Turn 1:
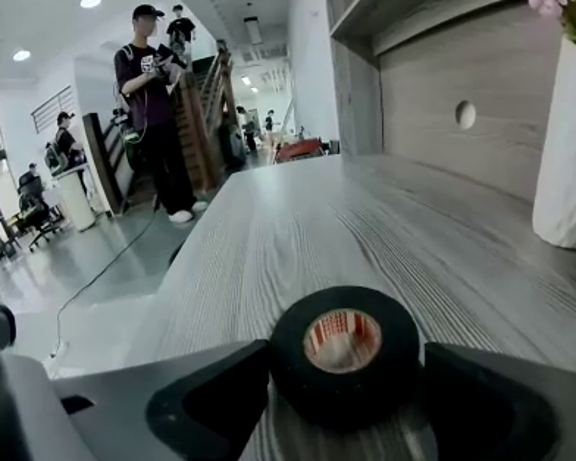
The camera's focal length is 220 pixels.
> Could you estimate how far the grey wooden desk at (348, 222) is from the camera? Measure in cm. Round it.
The camera is separated from the grey wooden desk at (348, 222) by 24 centimeters.
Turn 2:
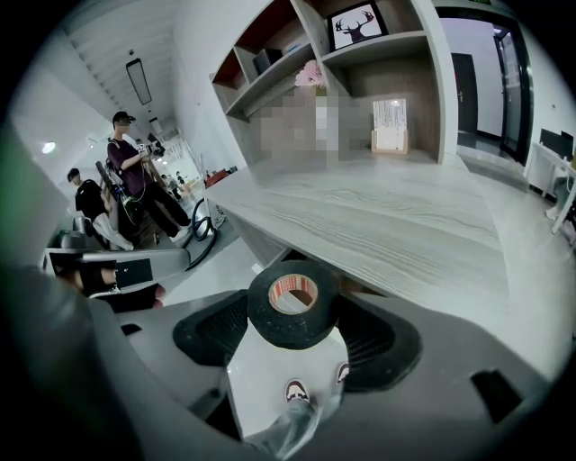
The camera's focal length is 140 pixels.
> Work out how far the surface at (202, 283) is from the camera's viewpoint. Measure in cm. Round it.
Along the camera's viewing axis, the surface at (202, 283) is 87 centimeters out.
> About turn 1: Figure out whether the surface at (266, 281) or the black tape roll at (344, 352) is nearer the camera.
Of the surface at (266, 281) and the black tape roll at (344, 352), the one nearer the lens is the black tape roll at (344, 352).
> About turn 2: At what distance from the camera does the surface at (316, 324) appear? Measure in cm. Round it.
The surface at (316, 324) lies at roughly 7 centimeters from the camera.
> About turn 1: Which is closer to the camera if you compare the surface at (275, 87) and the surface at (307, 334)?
The surface at (275, 87) and the surface at (307, 334) differ in depth, and the closer of them is the surface at (307, 334).
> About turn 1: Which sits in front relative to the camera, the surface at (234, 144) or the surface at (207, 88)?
Weighing the surface at (234, 144) against the surface at (207, 88) for camera distance, the nearer is the surface at (207, 88).
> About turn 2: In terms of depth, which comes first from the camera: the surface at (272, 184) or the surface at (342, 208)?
Comparing the surface at (272, 184) and the surface at (342, 208), the smaller distance from the camera belongs to the surface at (342, 208).
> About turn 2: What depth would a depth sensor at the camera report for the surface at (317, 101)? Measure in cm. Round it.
The surface at (317, 101) sits 33 centimeters from the camera.
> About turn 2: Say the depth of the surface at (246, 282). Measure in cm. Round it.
The photo places the surface at (246, 282) at a depth of 109 centimeters.
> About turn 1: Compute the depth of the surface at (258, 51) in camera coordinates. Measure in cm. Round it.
The distance from the camera to the surface at (258, 51) comes out to 342 centimeters.
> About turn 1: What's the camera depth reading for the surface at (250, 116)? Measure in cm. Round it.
The camera sees the surface at (250, 116) at a depth of 372 centimeters.
